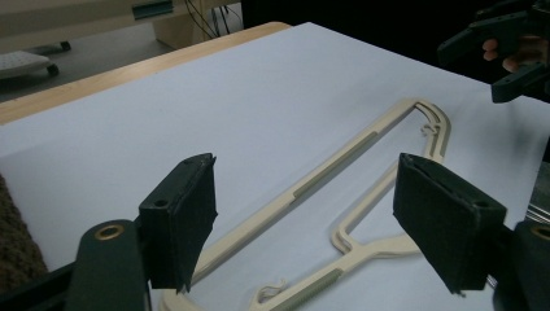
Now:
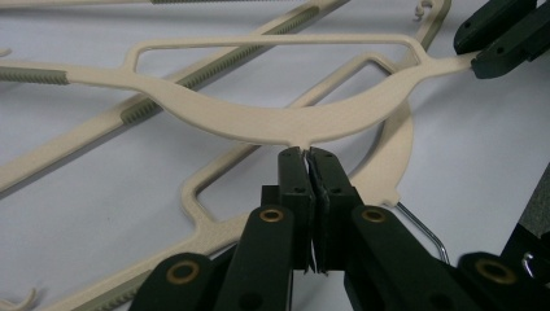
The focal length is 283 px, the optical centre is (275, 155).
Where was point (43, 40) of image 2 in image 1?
[229, 163]
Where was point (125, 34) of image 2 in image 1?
[269, 157]
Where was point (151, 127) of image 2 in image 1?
[302, 206]
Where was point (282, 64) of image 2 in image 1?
[359, 168]
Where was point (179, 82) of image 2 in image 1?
[309, 181]
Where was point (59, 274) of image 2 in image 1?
[284, 281]
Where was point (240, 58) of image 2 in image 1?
[336, 166]
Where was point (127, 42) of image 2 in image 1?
[272, 161]
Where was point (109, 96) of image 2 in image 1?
[274, 191]
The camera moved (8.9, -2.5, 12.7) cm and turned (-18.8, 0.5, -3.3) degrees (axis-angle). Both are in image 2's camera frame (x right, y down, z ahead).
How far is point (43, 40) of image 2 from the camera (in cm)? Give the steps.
Same point in image 1: (229, 163)
Lens distortion: small
Corrected for the turn = (229, 163) rotated by (18.8, -0.5, 3.3) degrees = (227, 65)
Parallax in x = 227 - 43 = 184 px
Pixels from centre = 227 - 275 = -48 px
Depth = (focal length · move right - pixels from centre · move ahead) / parallax = (283 · 8.9 - (-48) · 12.7) / 184 = (2518.7 - (-609.6)) / 184 = 3128.3 / 184 = 17.0 cm
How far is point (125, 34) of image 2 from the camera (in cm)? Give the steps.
Same point in image 1: (269, 157)
Lens distortion: small
Corrected for the turn = (269, 157) rotated by (18.8, -0.5, 3.3) degrees = (269, 60)
Parallax in x = 269 - 125 = 144 px
Pixels from centre = 269 - 275 = -6 px
Depth = (focal length · move right - pixels from centre · move ahead) / parallax = (283 · 8.9 - (-6) · 12.7) / 144 = (2518.7 - (-76.2)) / 144 = 2594.9 / 144 = 18.0 cm
